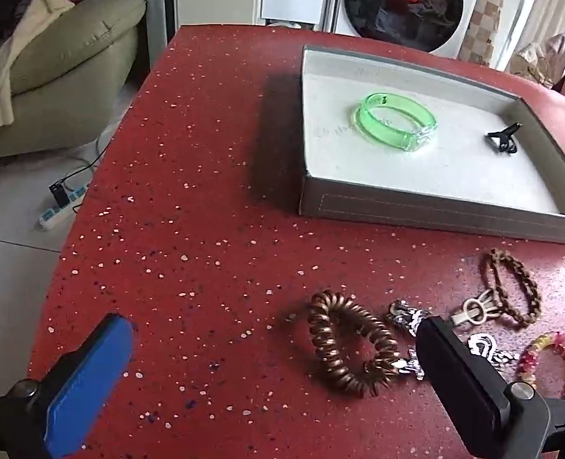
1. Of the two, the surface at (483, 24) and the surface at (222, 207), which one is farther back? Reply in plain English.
Of the pair the surface at (483, 24) and the surface at (222, 207), the one farther out is the surface at (483, 24).
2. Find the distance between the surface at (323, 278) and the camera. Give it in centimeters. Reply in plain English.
Relative to the camera, the surface at (323, 278) sits at a depth of 19.4 centimeters.
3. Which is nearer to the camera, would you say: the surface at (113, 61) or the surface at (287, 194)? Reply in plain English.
Weighing the surface at (113, 61) against the surface at (287, 194) for camera distance, the nearer is the surface at (287, 194).
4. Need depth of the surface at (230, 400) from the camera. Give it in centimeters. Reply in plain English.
The surface at (230, 400) sits 14.8 centimeters from the camera.
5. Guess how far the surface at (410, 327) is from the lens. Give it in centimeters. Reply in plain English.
The distance from the camera to the surface at (410, 327) is 17.3 centimeters.
